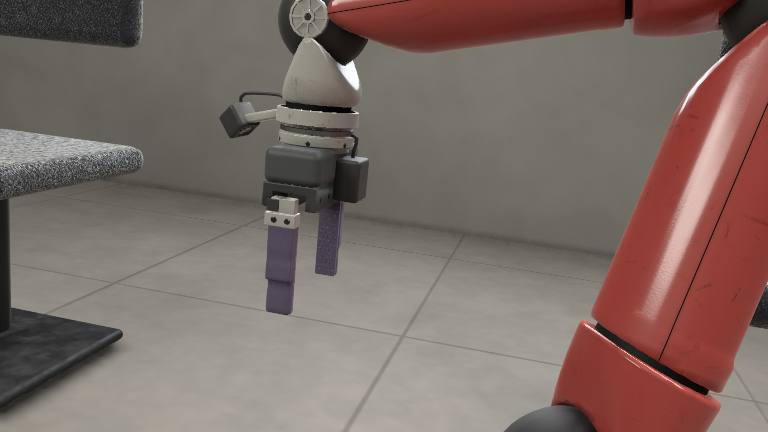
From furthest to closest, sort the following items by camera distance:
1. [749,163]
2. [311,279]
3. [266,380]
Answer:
[311,279]
[266,380]
[749,163]

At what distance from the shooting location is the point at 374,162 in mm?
3605

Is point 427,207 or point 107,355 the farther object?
point 427,207

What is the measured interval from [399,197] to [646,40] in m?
1.41

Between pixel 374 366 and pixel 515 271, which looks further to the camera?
pixel 515 271

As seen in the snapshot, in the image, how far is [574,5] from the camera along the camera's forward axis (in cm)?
48.5

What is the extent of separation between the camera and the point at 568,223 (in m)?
3.42

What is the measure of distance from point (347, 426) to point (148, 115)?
2.83 m

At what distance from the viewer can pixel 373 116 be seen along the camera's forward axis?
3.56 metres

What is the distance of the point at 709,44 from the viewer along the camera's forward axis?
3.13m

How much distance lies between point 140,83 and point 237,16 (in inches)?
27.43

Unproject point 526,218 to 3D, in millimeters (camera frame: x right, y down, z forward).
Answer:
(720, 13, 3469)

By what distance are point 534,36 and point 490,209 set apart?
9.909 ft

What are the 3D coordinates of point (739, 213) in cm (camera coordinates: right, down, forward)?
(22.0, -0.2, 42.5)

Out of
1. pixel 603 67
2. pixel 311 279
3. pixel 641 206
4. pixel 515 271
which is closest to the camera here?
pixel 641 206

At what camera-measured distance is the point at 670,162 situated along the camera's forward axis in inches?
17.96

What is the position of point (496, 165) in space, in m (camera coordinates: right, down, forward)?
(0.566, -0.254, 3.457)

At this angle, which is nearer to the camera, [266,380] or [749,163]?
[749,163]

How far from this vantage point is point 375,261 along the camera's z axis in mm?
2898

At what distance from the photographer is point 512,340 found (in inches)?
85.22

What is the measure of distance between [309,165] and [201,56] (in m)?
3.43

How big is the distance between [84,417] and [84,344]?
0.28m

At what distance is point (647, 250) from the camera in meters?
0.45
